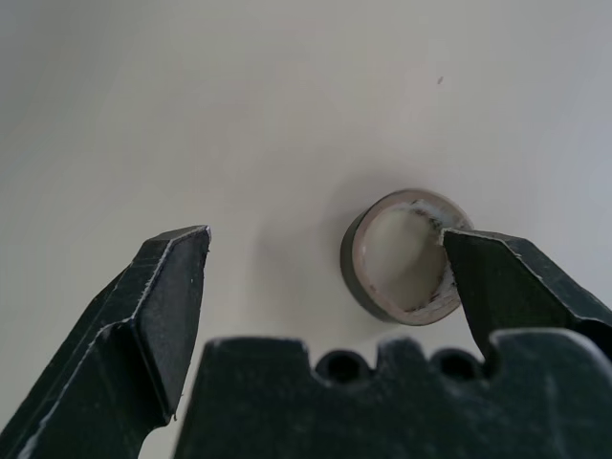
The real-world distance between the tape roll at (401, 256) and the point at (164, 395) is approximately 10 cm.
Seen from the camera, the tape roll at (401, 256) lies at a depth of 14 cm.
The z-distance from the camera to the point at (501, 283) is 8 cm.
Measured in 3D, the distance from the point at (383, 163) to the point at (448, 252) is 6 cm.
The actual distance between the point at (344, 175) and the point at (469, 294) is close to 7 cm.
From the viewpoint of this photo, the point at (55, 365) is 5 cm away.
